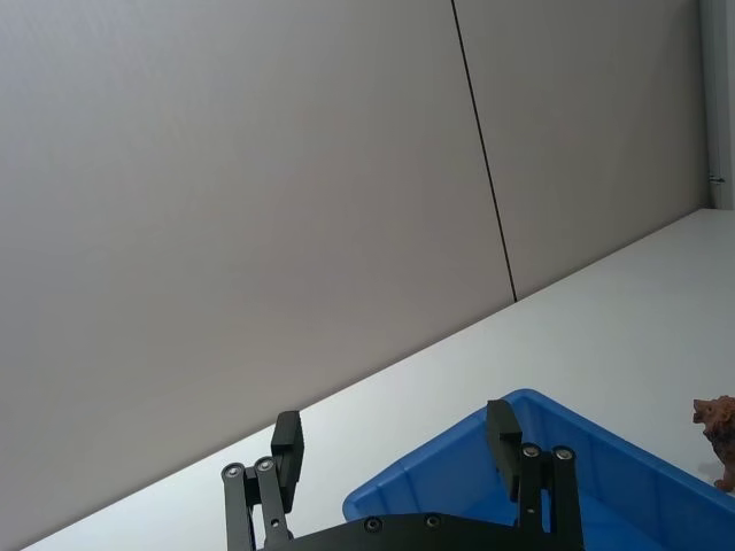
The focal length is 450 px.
In this image, the depth of pixel (403, 114) is roughly 56.2 cm.
The estimated depth of pixel (488, 313) from the camera is 67.0 cm.
Of pixel (441, 115) and pixel (93, 383), the one in front from the camera's view is pixel (93, 383).
Subtracting the depth of pixel (461, 198) from that of pixel (685, 226) gives 13.2 cm.
